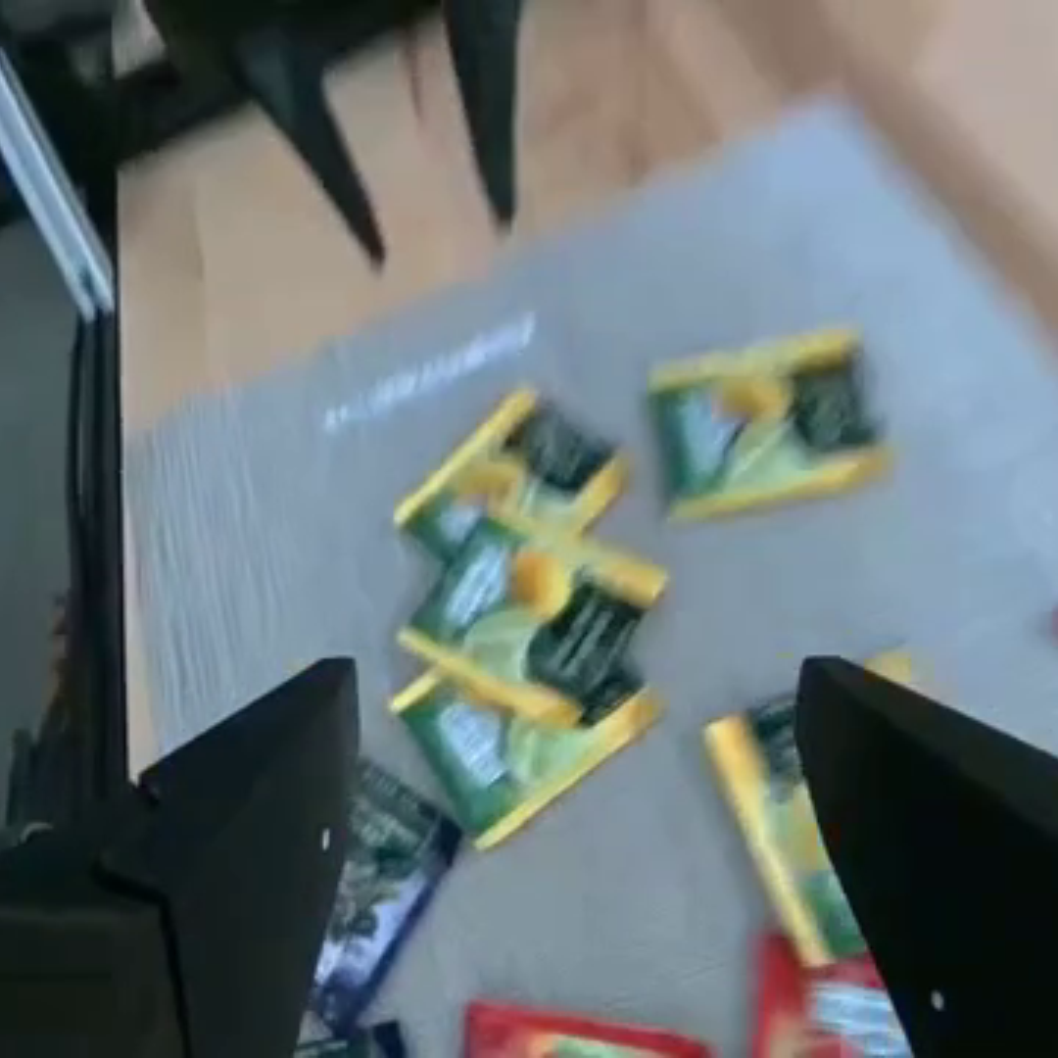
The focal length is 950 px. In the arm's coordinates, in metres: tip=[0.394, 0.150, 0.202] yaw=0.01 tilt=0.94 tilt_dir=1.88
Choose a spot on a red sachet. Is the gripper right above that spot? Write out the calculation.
Red sachet: at (824, 1009)
Going straight down, the gripper lands at: (801, 915)
Offset right in the image ≈ 0.002 m
Offset up in the image ≈ -0.024 m
Image right, in the arm's axes = (cos(yaw), sin(yaw)) = (cos(0.01), sin(0.01)) = (1.000, 0.010)
Image up, in the arm's axes = (-sin(yaw), cos(yaw)) = (-0.010, 1.000)
Move = offset right × image right + offset up × image up = 0.002 × (1.000, 0.010) + (-0.024) × (-0.010, 1.000) = (0.002, -0.024) m
Goal = tip + move = (0.394, 0.150) + (0.002, -0.024) = (0.396, 0.126) m
Length of the move = √(0.002² + (-0.024)²) = 0.024 m
Lined up (within 0.02 m)? 0.024 ≥ 0.02, so no
